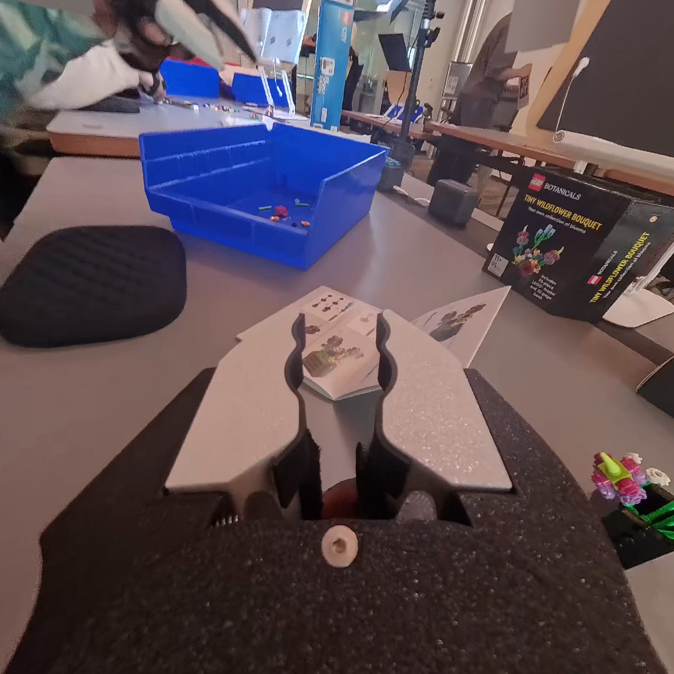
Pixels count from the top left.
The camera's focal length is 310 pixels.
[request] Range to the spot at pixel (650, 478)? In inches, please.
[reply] 6 in
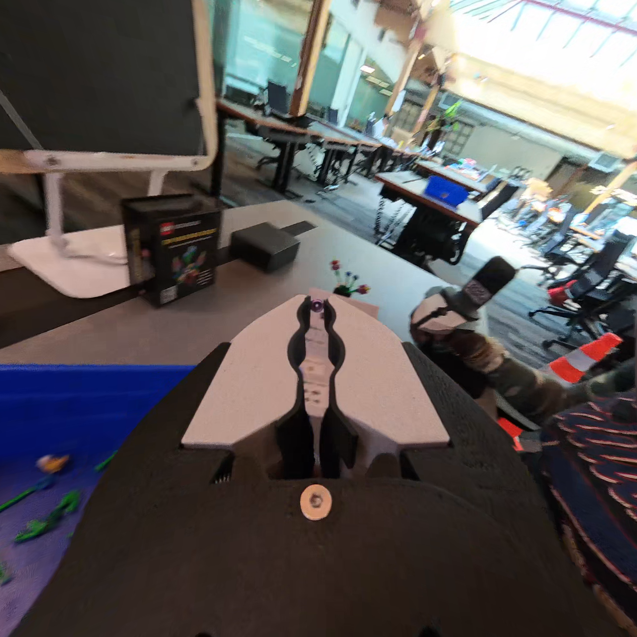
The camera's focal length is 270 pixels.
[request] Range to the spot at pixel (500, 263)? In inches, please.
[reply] 16 in
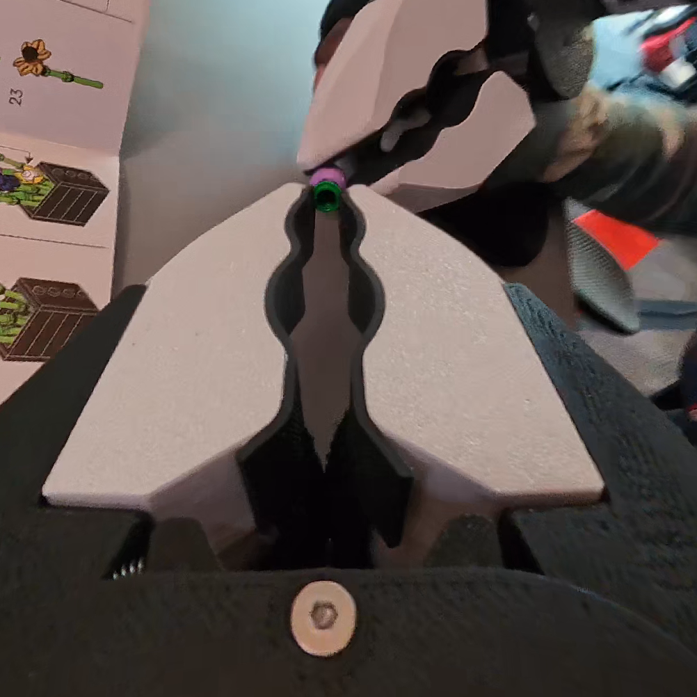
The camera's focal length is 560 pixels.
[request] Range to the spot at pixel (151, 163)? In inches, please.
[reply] 8 in
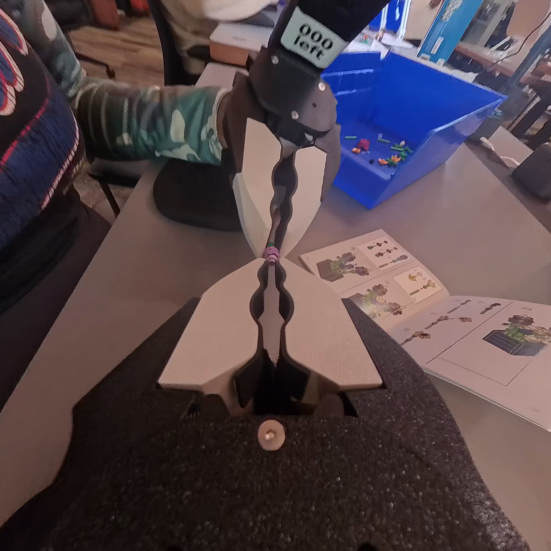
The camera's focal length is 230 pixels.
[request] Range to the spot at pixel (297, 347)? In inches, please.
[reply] 3 in
